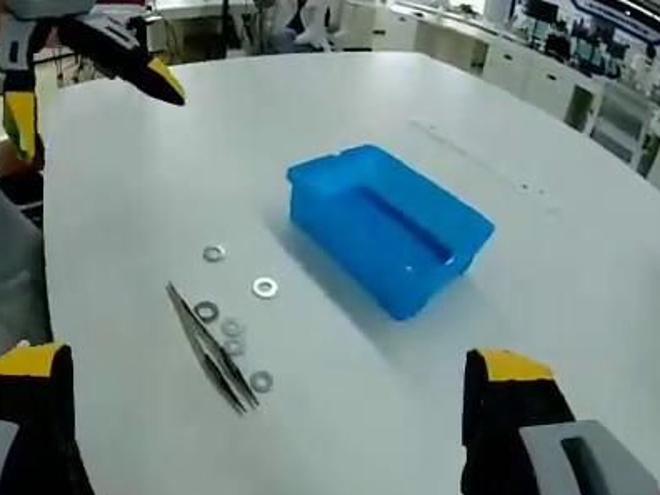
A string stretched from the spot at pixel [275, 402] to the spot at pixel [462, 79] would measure 106 cm.
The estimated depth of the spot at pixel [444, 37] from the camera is 284 cm.
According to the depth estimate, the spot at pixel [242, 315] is 25 cm from the camera.
